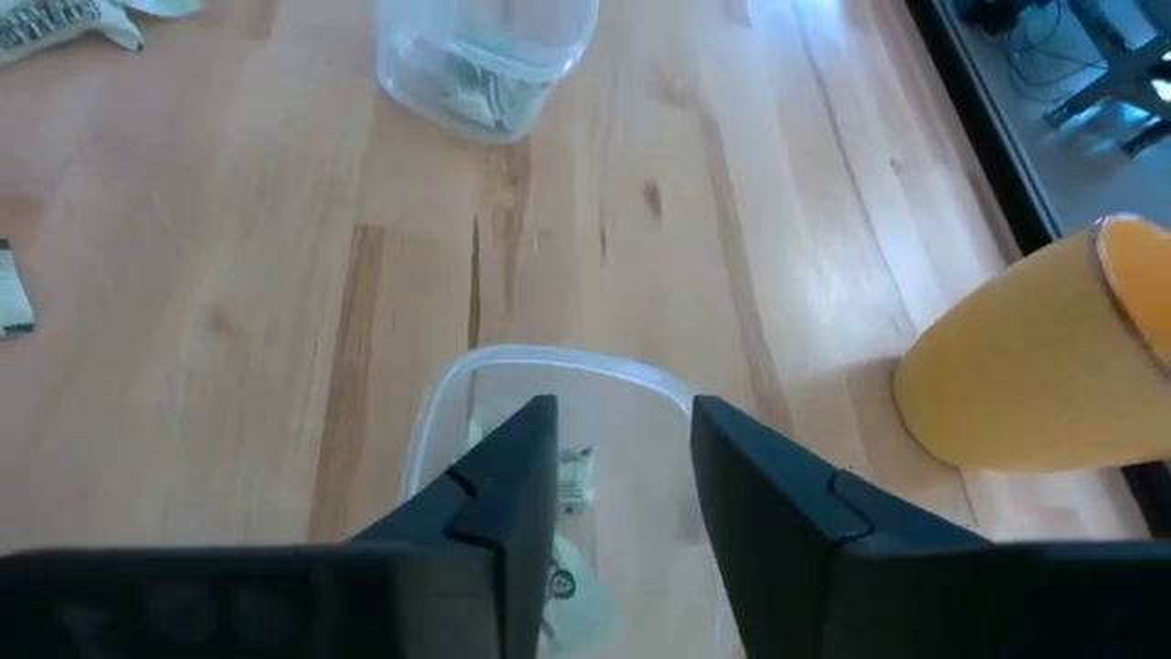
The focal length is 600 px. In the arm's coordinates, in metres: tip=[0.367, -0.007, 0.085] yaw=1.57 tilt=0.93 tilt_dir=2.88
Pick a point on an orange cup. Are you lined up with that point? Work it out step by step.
Orange cup: pixel (1034, 376)
Going straight down, the gripper lands at: (517, 531)
Offset right in the image ~ 0.174 m
Offset up in the image ~ 0.054 m
Image right, in the arm's axes = (cos(yaw), sin(yaw)) = (cos(1.57), sin(1.57)) = (0.001, 1.000)
Image up, in the arm's axes = (-sin(yaw), cos(yaw)) = (-1.000, 0.001)
Move = offset right * image right + offset up * image up = 0.174 * (0.001, 1.000) + 0.054 * (-1.000, 0.001) = (-0.054, 0.174) m
New position = tip + move = (0.367, -0.007) + (-0.054, 0.174) = (0.313, 0.167) m
Distance to move = sqrt((-0.054)**2 + 0.174**2) = 0.182 m
Lined up (within 0.02 m)? 0.182 >= 0.02, so no
